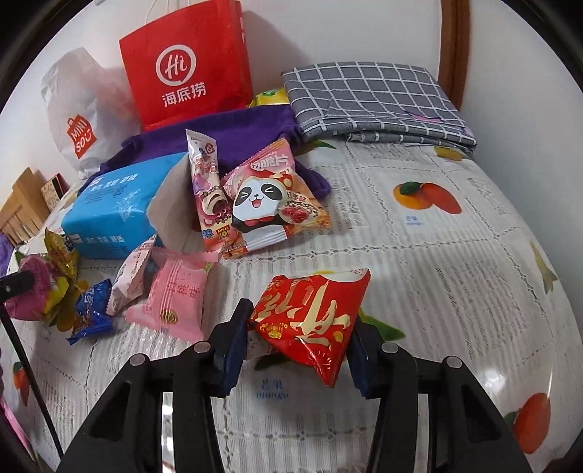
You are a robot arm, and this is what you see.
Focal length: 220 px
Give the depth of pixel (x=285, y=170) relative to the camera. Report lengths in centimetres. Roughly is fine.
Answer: Roughly 17 cm
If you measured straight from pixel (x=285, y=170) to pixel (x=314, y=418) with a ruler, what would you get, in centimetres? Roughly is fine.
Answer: Roughly 17 cm
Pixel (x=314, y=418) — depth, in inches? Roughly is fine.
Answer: Roughly 4 in
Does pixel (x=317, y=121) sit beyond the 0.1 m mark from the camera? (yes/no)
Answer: Yes
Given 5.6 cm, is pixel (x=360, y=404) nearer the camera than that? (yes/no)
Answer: No
